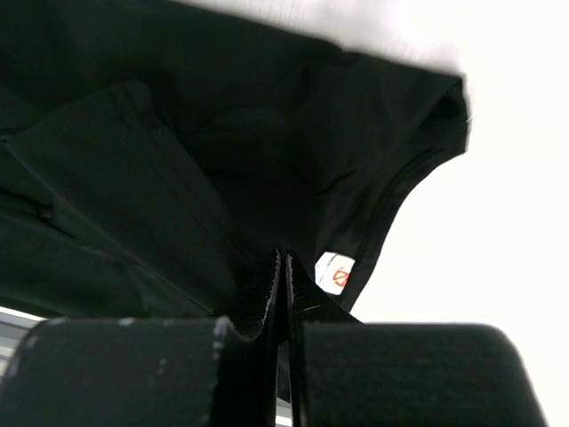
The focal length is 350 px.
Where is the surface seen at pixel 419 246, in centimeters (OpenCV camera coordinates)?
(8.7, 2.1, 22.8)

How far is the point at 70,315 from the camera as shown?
0.874 ft

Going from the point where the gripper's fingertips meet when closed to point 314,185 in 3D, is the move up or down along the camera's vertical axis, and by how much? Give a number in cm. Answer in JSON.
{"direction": "up", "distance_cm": 3.4}

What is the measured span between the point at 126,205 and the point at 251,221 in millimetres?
70

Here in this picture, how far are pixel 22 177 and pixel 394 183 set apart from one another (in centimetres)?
22.8

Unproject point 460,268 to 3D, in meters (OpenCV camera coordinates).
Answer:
(0.116, 0.036, 0.233)

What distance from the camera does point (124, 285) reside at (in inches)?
10.00

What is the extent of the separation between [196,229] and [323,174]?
0.256ft

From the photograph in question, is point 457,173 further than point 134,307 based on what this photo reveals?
No

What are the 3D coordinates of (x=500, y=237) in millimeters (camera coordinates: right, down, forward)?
(135, 15, 219)

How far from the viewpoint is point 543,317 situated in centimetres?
24.2

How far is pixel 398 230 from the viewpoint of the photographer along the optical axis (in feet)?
0.736

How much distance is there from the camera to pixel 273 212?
20.9 cm

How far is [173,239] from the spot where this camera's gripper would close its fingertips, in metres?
0.055

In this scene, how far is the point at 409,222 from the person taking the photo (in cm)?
22.1

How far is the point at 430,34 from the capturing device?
169 millimetres

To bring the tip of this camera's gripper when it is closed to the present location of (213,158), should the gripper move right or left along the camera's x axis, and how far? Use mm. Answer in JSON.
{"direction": "left", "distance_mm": 41}

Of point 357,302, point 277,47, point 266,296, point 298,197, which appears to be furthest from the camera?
point 357,302

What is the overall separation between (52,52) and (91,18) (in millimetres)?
31

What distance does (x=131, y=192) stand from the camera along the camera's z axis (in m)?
0.163

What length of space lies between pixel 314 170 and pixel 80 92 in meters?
0.139

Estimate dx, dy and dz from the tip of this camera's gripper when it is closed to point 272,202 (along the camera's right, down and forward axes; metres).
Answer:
(-0.007, -0.024, 0.060)

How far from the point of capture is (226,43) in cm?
17.8

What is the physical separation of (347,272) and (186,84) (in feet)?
0.486

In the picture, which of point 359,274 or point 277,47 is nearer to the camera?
point 277,47

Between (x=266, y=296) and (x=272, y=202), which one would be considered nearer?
(x=266, y=296)

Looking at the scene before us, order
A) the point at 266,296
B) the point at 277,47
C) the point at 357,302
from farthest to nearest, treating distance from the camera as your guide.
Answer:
1. the point at 357,302
2. the point at 277,47
3. the point at 266,296
